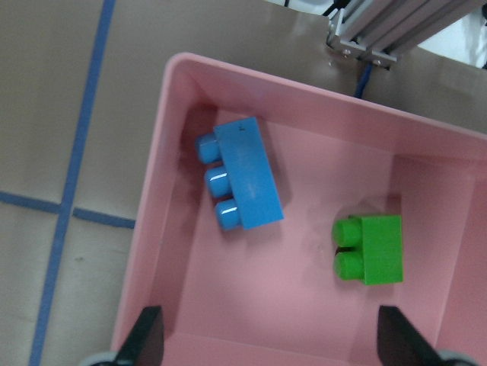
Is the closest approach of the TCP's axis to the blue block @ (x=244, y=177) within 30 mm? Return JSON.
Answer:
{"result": false}
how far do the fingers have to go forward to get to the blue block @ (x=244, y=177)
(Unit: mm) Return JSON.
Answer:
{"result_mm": 160}
